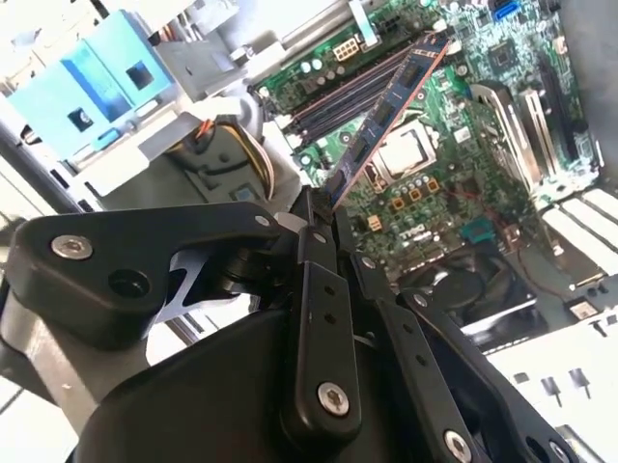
Query: how far away is the surface at x=491, y=221 from the camera in this shot
Result: 389 mm
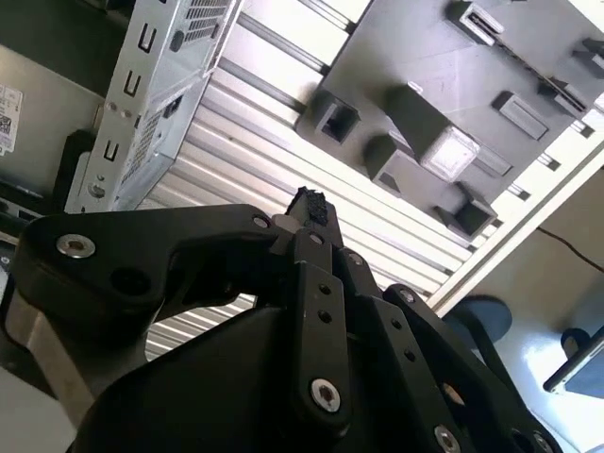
Query: how far away is the surface at x=543, y=393 from the camera in this shot
Result: 1891 mm
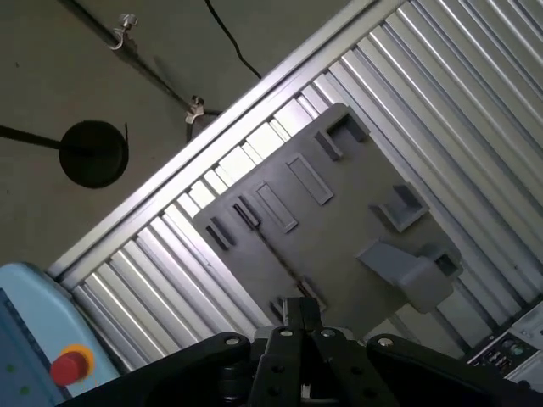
Query: how far away is the surface at x=205, y=349 from the camera in this shot
Result: 107 mm
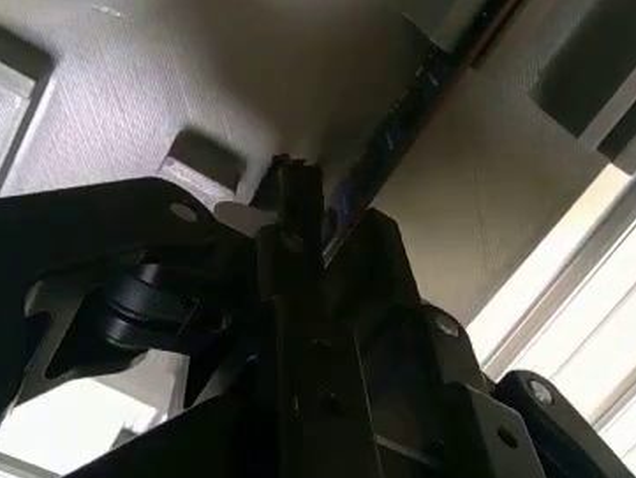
Query: how far away is the surface at x=233, y=73 from the camera in this shot
Result: 150 mm
